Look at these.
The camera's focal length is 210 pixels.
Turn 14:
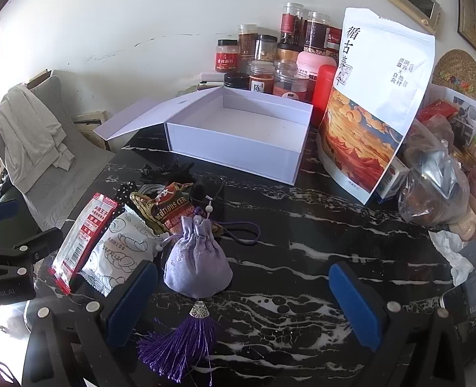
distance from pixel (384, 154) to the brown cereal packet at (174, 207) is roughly 277 millimetres
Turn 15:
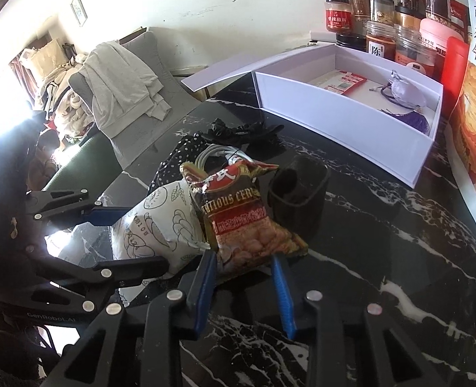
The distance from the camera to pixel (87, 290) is 86 millimetres.
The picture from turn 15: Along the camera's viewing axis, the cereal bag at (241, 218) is 117 millimetres out.
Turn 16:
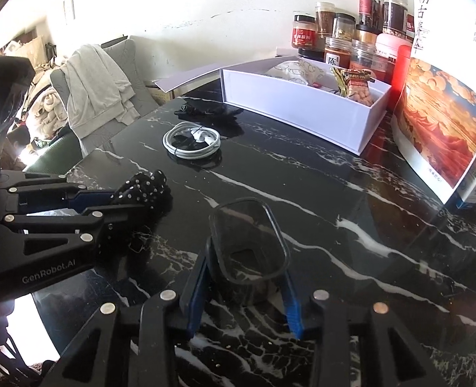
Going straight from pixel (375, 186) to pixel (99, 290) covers 258 millimetres.
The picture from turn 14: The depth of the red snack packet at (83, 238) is 202 millimetres.
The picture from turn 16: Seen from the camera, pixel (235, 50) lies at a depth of 628 millimetres.
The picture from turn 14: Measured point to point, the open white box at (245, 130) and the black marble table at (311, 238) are 264 millimetres apart.
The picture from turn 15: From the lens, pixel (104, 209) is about 155 millimetres away.
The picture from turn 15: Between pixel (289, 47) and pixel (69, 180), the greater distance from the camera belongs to pixel (69, 180).
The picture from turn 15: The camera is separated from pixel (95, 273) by 95 millimetres.
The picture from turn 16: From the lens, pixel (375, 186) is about 172 millimetres away.
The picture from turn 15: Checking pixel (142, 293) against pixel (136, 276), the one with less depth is pixel (136, 276).
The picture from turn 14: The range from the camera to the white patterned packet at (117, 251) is 176 millimetres.
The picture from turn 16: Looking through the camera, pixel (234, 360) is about 87 millimetres away.
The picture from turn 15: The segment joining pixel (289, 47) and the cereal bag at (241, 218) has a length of 656 millimetres.
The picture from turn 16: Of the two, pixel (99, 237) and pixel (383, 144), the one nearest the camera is pixel (99, 237).
